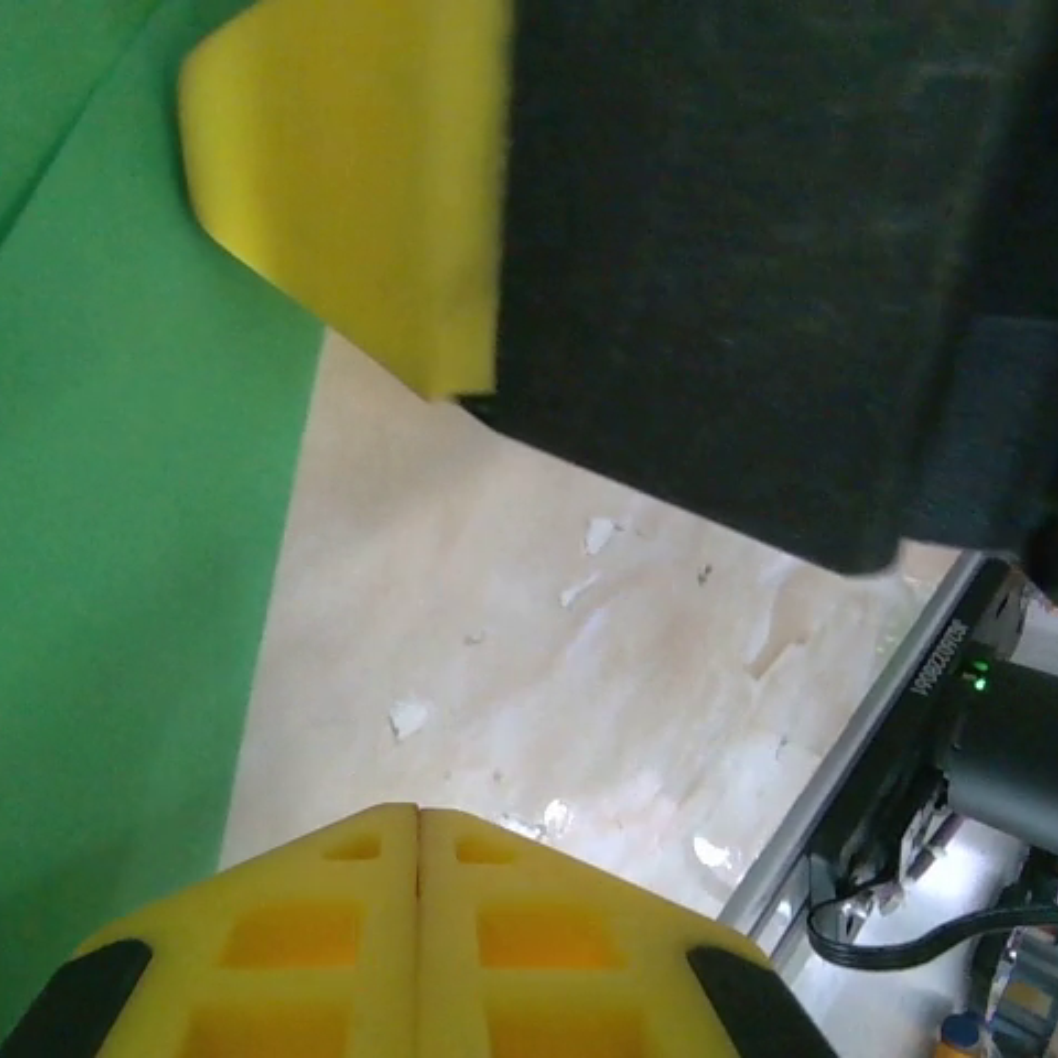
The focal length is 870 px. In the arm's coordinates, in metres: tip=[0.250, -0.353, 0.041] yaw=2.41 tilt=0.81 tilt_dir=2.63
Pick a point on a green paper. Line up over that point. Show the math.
Green paper: at (20, 655)
Where the gripper would land: (279, 765)
Gap right in the image ≈ -0.030 m
Gap up in the image ≈ 0.024 m
Image right, in the arm's axes = (cos(yaw), sin(yaw)) = (cos(2.41), sin(2.41)) = (-0.744, 0.668)
Image up, in the arm's axes = (-sin(yaw), cos(yaw)) = (-0.668, -0.744)
Move = gap right · image right + gap up · image up = -0.030 · (-0.744, 0.668) + 0.024 · (-0.668, -0.744) = (0.006, -0.038) m
Target = tip + move = (0.250, -0.353) + (0.006, -0.038) = (0.256, -0.391) m
Distance to move = √(0.006² + (-0.038)²) = 0.038 m
Lined up already (within 0.02 m)? 0.038 ≥ 0.02, so no
